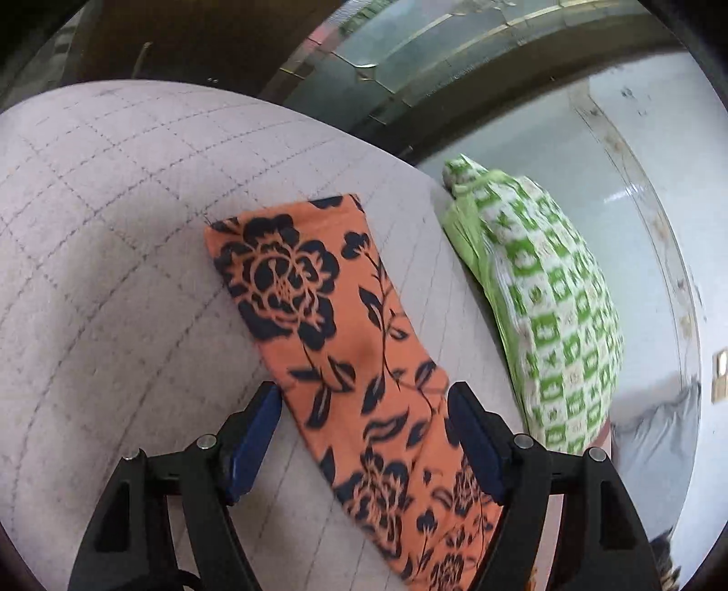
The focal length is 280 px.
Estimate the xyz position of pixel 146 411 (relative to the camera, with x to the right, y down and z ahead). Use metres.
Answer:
(-0.076, 0.035, 0.072)

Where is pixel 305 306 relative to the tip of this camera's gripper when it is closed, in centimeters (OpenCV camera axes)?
(-2.7, -3.8, 0.5)

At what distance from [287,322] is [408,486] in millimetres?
125

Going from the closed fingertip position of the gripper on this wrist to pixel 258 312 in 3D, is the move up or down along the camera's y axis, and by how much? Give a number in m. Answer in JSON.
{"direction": "up", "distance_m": 0.035}

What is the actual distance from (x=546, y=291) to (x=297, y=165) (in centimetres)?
31.5

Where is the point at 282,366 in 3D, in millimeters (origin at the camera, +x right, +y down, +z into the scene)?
(-35, 24, 118)

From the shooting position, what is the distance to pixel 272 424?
0.10m

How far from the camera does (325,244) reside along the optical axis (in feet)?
0.51

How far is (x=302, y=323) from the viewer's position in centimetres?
13.2

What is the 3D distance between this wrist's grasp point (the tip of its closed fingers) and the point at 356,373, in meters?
0.02

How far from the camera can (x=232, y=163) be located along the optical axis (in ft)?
0.43

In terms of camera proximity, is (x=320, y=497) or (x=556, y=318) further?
(x=556, y=318)

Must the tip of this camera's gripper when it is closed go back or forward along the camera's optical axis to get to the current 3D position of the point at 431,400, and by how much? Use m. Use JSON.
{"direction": "forward", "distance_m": 0.059}

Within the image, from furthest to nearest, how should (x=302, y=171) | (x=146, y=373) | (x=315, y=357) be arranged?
(x=302, y=171) → (x=315, y=357) → (x=146, y=373)

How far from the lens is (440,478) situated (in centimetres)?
17.4

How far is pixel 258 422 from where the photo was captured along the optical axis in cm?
8.4

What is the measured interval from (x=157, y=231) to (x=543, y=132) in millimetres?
1042

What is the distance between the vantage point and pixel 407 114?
0.63 m

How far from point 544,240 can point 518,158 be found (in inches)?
26.27

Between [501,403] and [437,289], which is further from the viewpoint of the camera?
[501,403]

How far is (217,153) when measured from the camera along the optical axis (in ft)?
0.41

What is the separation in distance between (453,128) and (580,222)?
484 millimetres

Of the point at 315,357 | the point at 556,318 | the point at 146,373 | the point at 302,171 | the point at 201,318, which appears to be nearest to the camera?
the point at 146,373

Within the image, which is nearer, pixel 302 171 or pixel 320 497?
pixel 320 497

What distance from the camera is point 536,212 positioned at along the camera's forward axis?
0.29 meters

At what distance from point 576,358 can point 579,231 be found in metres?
0.56

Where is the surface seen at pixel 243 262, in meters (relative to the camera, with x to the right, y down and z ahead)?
(-0.054, -0.022, 0.119)
